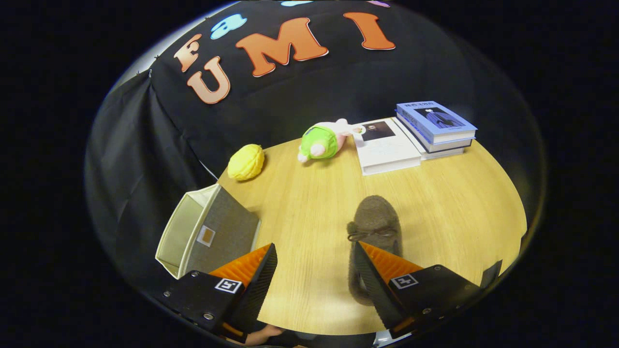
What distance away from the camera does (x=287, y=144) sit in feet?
2.35

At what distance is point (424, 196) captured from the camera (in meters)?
0.28

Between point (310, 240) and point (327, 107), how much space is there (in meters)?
0.62

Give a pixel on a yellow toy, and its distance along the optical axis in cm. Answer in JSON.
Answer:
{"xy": [246, 162], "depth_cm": 54.4}

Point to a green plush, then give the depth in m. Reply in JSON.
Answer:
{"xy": [319, 140], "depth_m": 0.419}

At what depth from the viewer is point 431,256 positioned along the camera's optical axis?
0.615 ft

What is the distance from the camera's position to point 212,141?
0.85m

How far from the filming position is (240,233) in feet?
1.07

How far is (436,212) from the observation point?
9.61 inches

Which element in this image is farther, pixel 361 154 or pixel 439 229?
pixel 361 154

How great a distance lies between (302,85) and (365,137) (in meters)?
0.40

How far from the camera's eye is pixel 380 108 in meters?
0.60

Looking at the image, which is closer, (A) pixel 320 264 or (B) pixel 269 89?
(A) pixel 320 264

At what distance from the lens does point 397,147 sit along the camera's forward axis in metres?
0.38

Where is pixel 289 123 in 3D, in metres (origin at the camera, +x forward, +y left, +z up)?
(0.730, 0.119, 0.318)

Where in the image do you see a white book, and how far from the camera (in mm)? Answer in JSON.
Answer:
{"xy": [386, 147], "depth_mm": 395}

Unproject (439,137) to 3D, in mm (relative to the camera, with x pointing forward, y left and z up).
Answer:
(273, -294, 115)

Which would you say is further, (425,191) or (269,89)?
(269,89)

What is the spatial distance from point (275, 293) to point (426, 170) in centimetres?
47.4

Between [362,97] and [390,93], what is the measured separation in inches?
5.36
